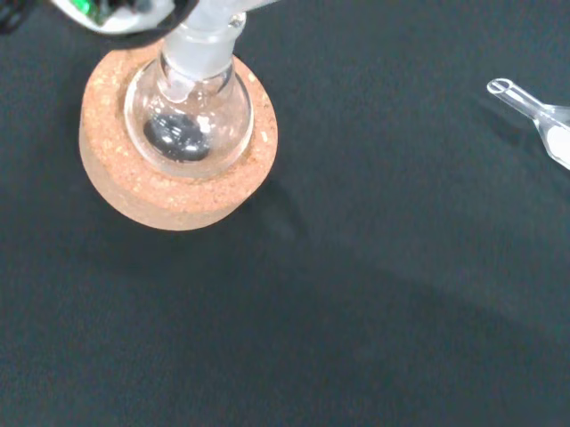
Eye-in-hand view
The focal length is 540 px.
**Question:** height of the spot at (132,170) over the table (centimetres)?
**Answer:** 3.0 cm

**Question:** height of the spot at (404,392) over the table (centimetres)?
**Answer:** 0.0 cm

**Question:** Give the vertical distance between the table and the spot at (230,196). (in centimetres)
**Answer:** 2.9 cm

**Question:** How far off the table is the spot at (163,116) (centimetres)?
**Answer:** 3.9 cm

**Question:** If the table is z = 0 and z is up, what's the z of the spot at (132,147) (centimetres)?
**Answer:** 3.0 cm

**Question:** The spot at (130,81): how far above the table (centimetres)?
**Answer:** 3.1 cm

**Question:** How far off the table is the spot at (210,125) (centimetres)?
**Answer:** 4.4 cm

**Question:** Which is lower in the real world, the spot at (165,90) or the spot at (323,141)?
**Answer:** The spot at (323,141)

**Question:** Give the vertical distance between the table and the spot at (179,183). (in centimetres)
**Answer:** 3.0 cm

